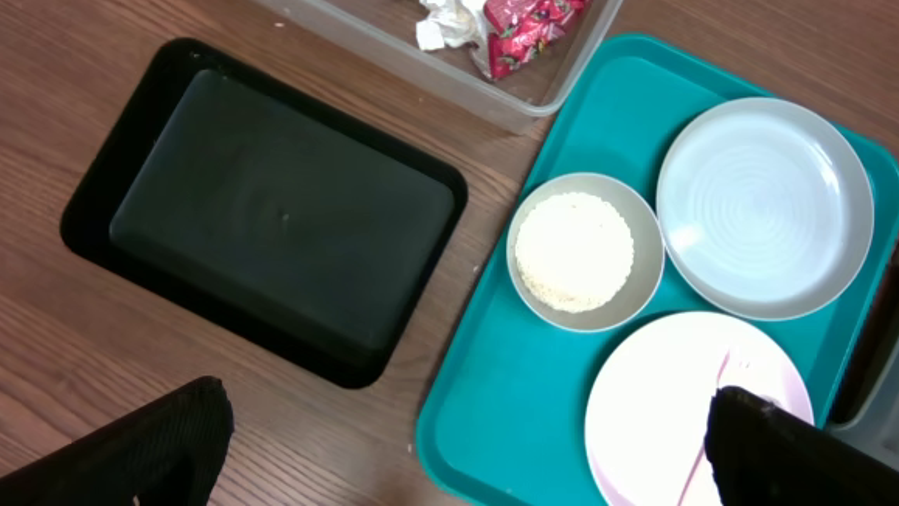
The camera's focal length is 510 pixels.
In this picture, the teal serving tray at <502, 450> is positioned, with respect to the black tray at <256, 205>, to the right.
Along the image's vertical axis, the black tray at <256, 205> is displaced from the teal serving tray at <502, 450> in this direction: up.
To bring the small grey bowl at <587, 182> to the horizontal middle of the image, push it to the left.
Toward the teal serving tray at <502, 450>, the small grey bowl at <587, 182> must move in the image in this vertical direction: down.
